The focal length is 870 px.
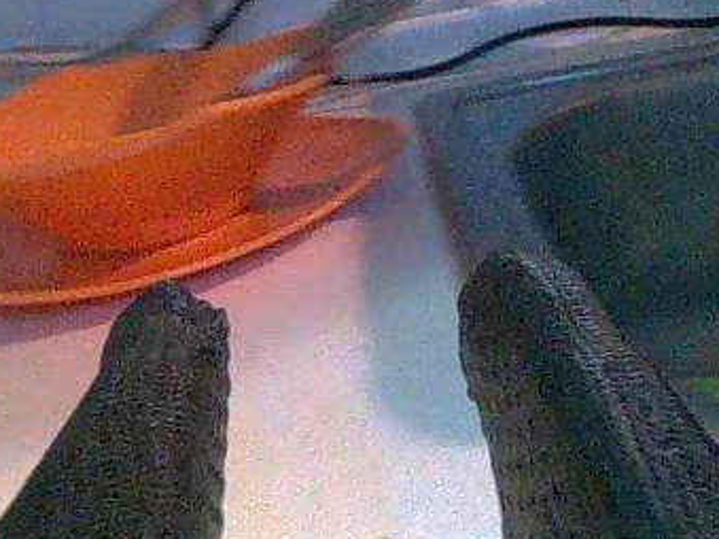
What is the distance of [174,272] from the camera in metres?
0.302

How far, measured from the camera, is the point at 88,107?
41.7cm

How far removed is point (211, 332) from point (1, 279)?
266 millimetres

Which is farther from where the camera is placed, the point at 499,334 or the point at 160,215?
the point at 160,215

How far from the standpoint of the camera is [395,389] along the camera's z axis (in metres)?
0.220

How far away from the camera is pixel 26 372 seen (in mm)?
265

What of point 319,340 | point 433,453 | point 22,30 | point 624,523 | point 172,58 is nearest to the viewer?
point 624,523

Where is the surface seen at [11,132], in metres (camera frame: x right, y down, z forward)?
(-0.163, -0.064, 0.388)

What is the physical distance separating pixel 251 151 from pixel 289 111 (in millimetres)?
21

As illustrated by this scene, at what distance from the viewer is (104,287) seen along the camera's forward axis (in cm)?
29.6

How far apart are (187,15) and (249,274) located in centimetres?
27.1

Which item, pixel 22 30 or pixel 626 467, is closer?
pixel 626 467

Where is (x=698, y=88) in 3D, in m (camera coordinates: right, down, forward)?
(0.178, -0.095, 0.465)

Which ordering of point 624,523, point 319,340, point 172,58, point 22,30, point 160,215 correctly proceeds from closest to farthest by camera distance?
point 624,523, point 319,340, point 160,215, point 172,58, point 22,30

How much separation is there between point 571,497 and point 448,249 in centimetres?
22.9

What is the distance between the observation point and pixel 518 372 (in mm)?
86

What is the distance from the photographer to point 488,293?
98mm

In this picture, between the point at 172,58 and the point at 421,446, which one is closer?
the point at 421,446

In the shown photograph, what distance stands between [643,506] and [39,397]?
8.67 inches

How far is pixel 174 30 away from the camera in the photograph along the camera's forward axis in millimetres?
519

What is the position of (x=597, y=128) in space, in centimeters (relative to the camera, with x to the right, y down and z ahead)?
(12.2, -7.2, 45.3)

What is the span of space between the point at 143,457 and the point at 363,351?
0.570 ft

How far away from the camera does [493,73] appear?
523 mm
